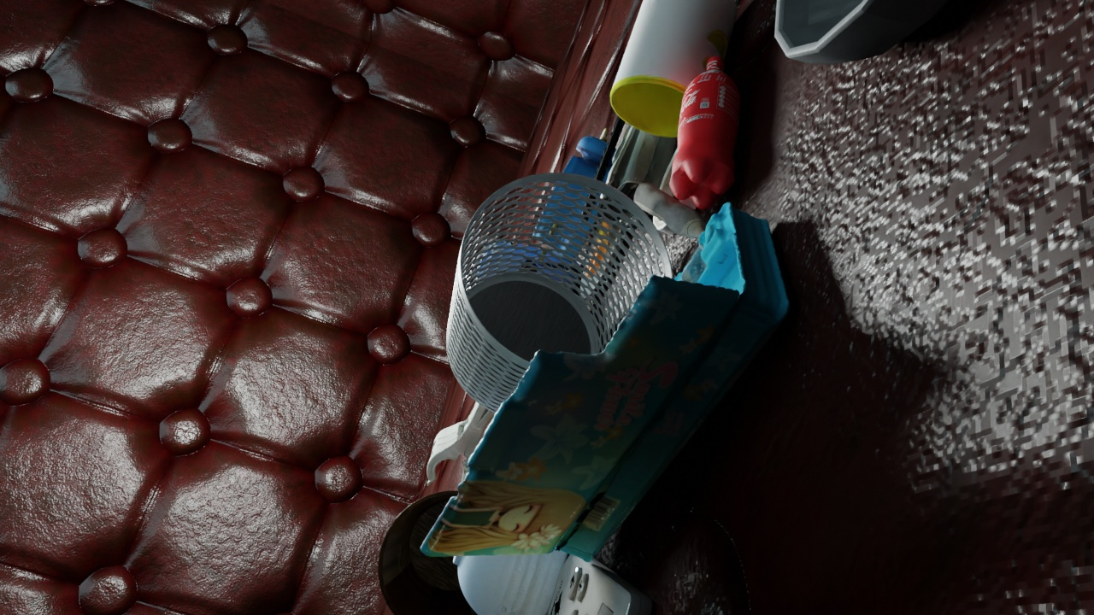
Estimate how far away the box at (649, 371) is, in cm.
43.7
